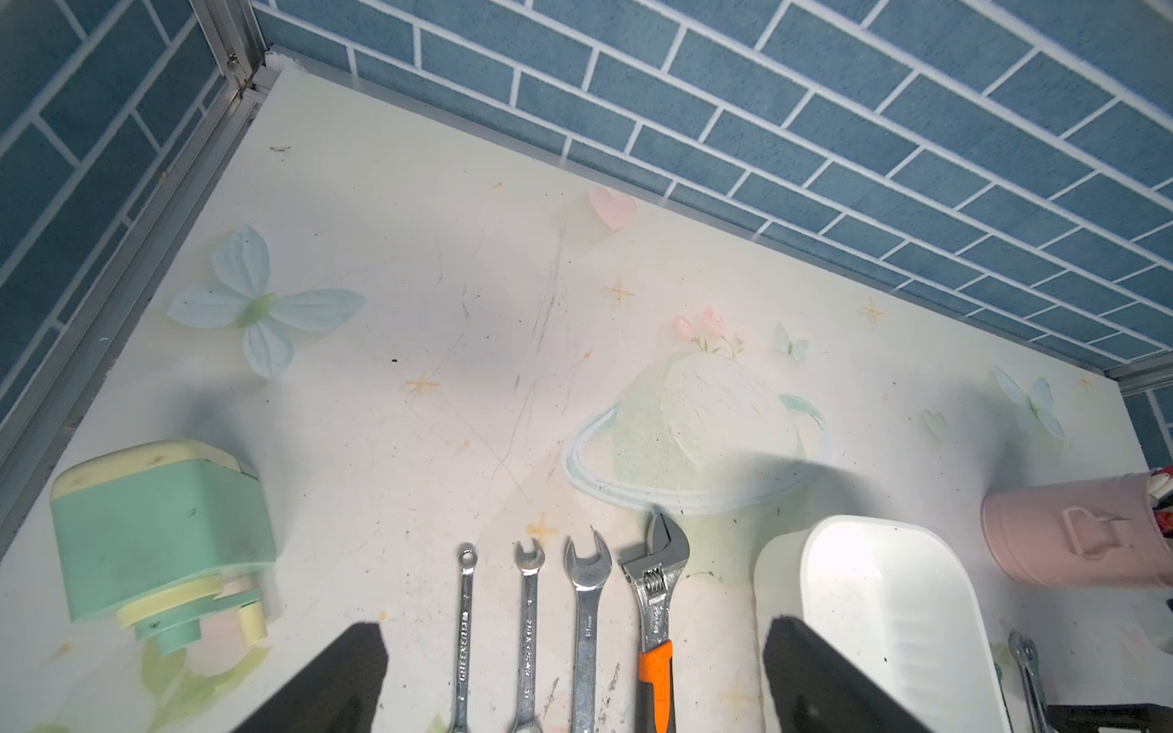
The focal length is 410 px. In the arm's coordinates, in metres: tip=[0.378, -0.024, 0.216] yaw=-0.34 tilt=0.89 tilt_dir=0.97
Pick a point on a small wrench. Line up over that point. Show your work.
Small wrench: pixel (466, 556)
Where the gripper would land: (480, 585)
Gap right in the picture ≈ -0.010 m
Gap up in the picture ≈ 0.018 m
Picture right, in the arm's axes = (cos(yaw), sin(yaw)) = (cos(-0.34), sin(-0.34)) = (0.943, -0.333)
Picture up, in the arm's axes = (-sin(yaw), cos(yaw)) = (0.333, 0.943)
Move = gap right · picture right + gap up · picture up = -0.010 · (0.943, -0.333) + 0.018 · (0.333, 0.943) = (-0.003, 0.020) m
Target = tip + move = (0.378, -0.024) + (-0.003, 0.020) = (0.375, -0.004) m
Distance to move = √((-0.003)² + 0.020²) = 0.02022 m
Lined up before the move (within 0.02 m)? 0.02022 ≥ 0.02, so no
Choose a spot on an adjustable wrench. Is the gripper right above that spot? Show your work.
Adjustable wrench: pixel (654, 573)
Where the gripper would land: (480, 585)
Gap right in the picture ≈ 0.124 m
Gap up in the picture ≈ 0.006 m
Picture right, in the arm's axes = (cos(yaw), sin(yaw)) = (cos(-0.34), sin(-0.34)) = (0.943, -0.333)
Picture up, in the arm's axes = (-sin(yaw), cos(yaw)) = (0.333, 0.943)
Move = gap right · picture right + gap up · picture up = 0.124 · (0.943, -0.333) + 0.006 · (0.333, 0.943) = (0.119, -0.036) m
Target = tip + move = (0.378, -0.024) + (0.119, -0.036) = (0.497, -0.060) m
Distance to move = √(0.119² + (-0.036)²) = 0.124 m
Lined up (within 0.02 m)? 0.124 ≥ 0.02, so no
